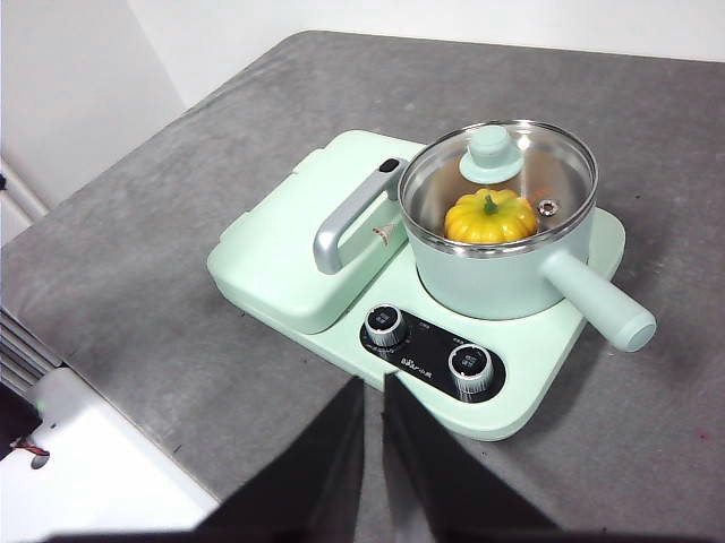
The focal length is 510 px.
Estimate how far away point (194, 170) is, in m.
0.827
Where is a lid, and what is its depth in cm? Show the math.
Pixel: (499, 170)
Edges: (402, 202), (596, 173)
Size in pixels = sqrt((596 - 402)**2 + (202 - 173)**2) = 196 px
Actual size ~ 15.4 cm
Distance = focal length * actual size / size in pixels = 510 * 15.4 / 196 = 40.1 cm
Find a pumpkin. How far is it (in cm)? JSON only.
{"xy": [489, 218], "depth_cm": 44.1}
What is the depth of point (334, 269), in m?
0.466
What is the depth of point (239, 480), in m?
0.454
